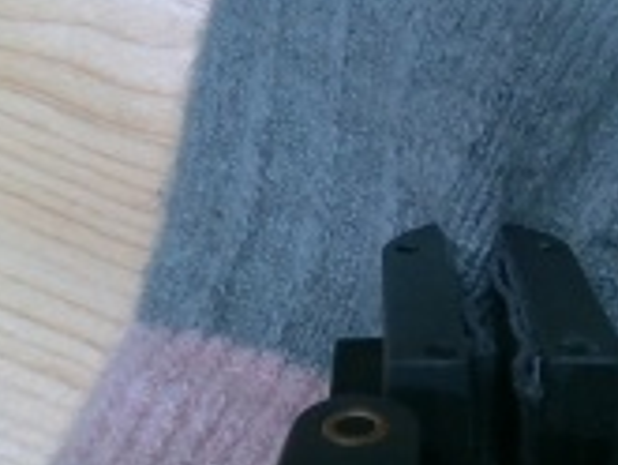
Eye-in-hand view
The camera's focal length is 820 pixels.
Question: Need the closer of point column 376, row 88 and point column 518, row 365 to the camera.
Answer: point column 518, row 365

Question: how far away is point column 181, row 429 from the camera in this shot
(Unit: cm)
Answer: 10.8

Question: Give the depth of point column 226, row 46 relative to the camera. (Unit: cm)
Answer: 13.5

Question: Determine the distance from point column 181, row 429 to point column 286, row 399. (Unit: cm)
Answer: 1.5

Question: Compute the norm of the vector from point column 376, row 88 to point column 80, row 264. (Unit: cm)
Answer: 5.8

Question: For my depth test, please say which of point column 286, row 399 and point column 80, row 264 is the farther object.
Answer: point column 80, row 264

